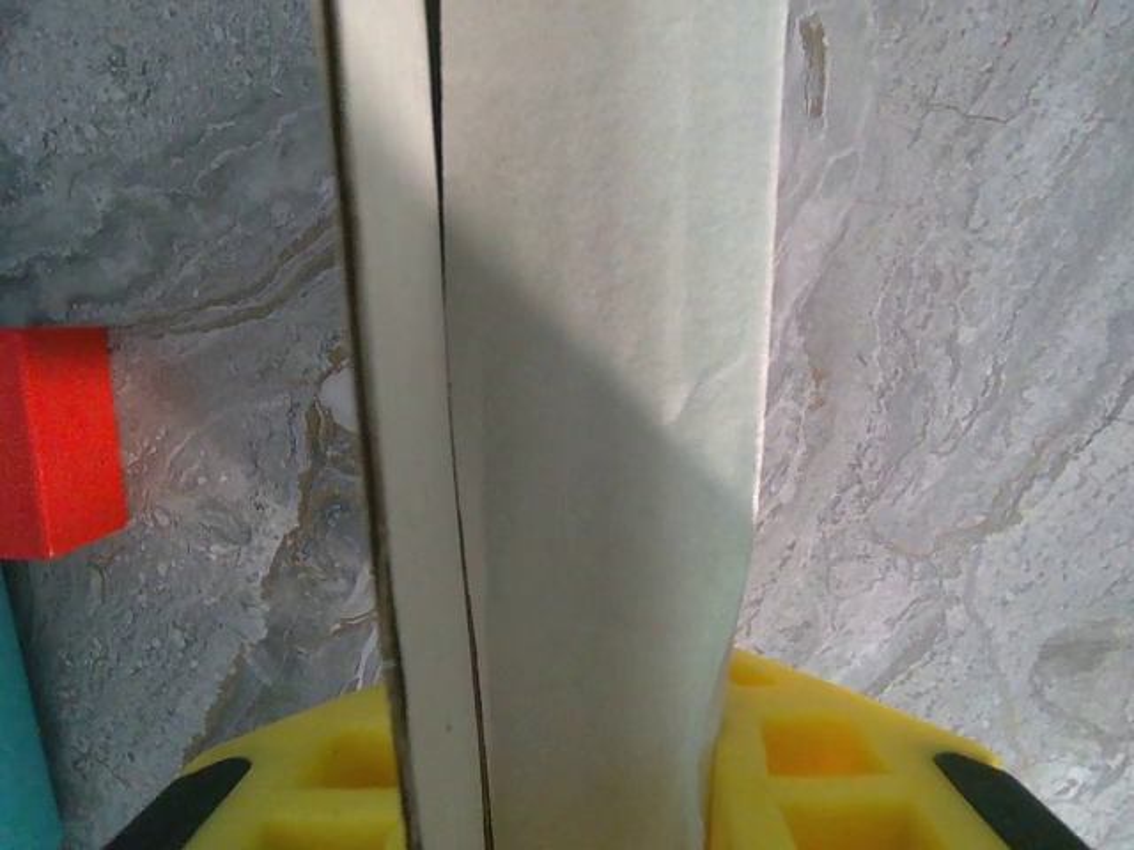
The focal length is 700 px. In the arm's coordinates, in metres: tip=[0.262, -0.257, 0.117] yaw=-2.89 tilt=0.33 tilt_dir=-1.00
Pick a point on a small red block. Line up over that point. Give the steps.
Small red block: at (61, 464)
Going straight down, the gripper lands at: (585, 687)
Error right in the picture ≈ -0.147 m
Error up in the picture ≈ 0.013 m
Picture right, in the arm's axes = (cos(yaw), sin(yaw)) = (cos(-2.89), sin(-2.89)) = (-0.969, -0.249)
Picture up, in the arm's axes = (-sin(yaw), cos(yaw)) = (0.249, -0.969)
Move = error right * picture right + error up * picture up = -0.147 * (-0.969, -0.249) + 0.013 * (0.249, -0.969) = (0.146, 0.024) m
New position = tip + move = (0.262, -0.257) + (0.146, 0.024) = (0.408, -0.233) m
Distance to move = sqrt(0.146^2 + 0.024^2) = 0.148 m
Lined up already (within 0.02 m)? 0.148 >= 0.02, so no
